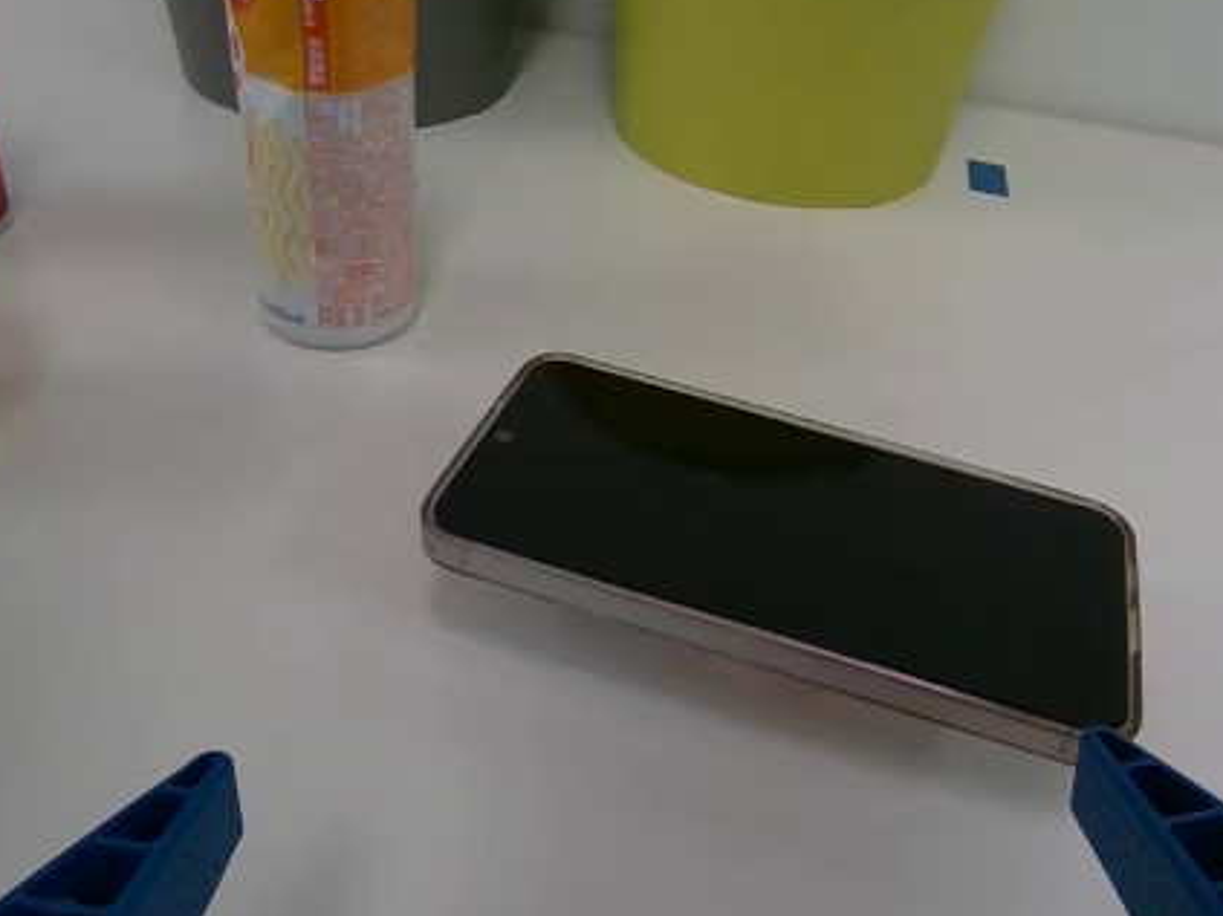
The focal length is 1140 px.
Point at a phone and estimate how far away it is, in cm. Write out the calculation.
Position in the image: (949, 593)
Endpoints: (469, 441), (1137, 649)
Size in the image = sqrt((1137 - 469)^2 + (649 - 441)^2) = 700 px
Real size ≈ 16.1 cm
Distance = focal length * real size / size in the image = 1140 * 16.1 / 700 = 26.2 cm
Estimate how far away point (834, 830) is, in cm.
24.8
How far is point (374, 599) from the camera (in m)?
0.285
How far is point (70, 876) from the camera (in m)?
0.122
